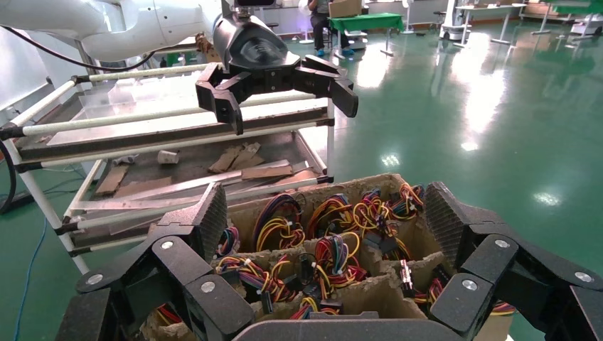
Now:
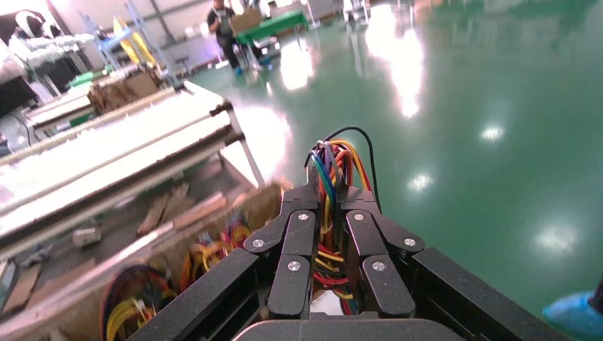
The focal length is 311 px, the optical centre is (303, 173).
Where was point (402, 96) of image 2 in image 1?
[470, 130]
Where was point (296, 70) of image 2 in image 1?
[374, 70]
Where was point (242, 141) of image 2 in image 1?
[330, 127]
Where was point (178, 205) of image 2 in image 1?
[247, 159]
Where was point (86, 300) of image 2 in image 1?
[250, 207]
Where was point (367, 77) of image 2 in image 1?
[441, 100]
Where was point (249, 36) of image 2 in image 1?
[343, 24]
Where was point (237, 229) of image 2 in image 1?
[374, 198]
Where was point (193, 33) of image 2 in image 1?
[290, 3]
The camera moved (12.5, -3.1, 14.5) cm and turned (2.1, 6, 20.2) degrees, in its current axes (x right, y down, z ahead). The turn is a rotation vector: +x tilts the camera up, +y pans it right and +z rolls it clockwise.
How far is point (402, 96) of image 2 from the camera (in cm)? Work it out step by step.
Match in image 1: (470, 130)
Lens distortion: small
Corrected for the turn = (470, 130) rotated by (-2.1, -6, -20.2) degrees = (408, 96)
Shift in x = 408 − 402 = 6 px, too small to triangulate
Depth by eye ≈ 276.5 cm
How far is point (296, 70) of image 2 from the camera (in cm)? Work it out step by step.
Match in image 1: (374, 70)
Lens distortion: small
Corrected for the turn = (374, 70) rotated by (-2.1, -6, -20.2) degrees = (304, 71)
Shift in x = 304 − 296 = 8 px, too small to triangulate
Depth by eye ≈ 434.5 cm
